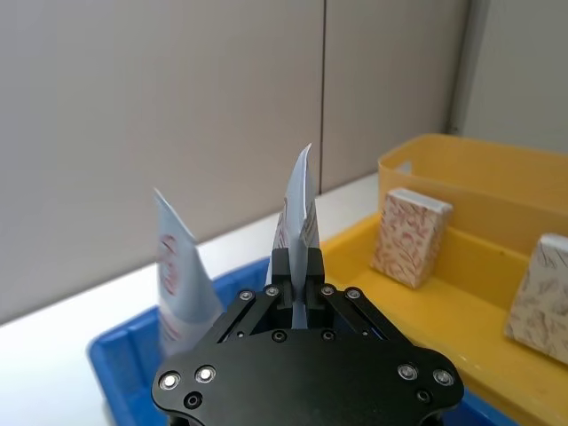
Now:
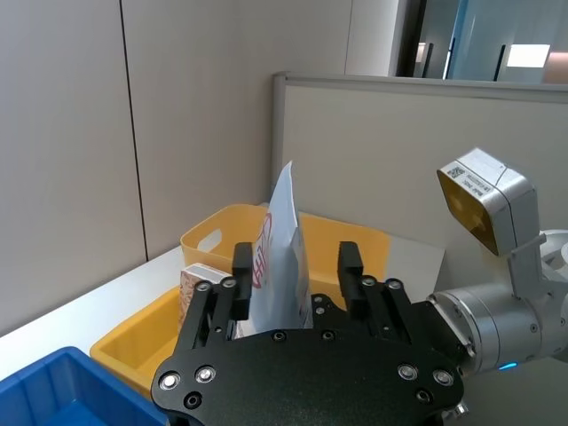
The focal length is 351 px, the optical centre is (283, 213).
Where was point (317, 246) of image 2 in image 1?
[540, 189]
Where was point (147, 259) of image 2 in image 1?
[319, 193]
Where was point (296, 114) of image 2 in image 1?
[501, 32]
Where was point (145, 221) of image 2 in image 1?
[322, 150]
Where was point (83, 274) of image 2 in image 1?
[265, 198]
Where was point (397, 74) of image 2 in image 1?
out of view
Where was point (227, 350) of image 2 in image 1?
on the gripper
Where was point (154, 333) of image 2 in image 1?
[351, 261]
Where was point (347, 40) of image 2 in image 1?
out of view
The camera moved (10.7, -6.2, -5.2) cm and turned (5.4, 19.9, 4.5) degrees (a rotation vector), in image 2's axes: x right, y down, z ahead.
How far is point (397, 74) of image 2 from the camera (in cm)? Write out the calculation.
Match in image 1: out of view, so can't triangulate
Depth ≈ 179.5 cm
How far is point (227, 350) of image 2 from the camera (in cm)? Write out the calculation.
Match in image 1: it moves with the camera, so can't triangulate
Depth ≈ 11.5 cm
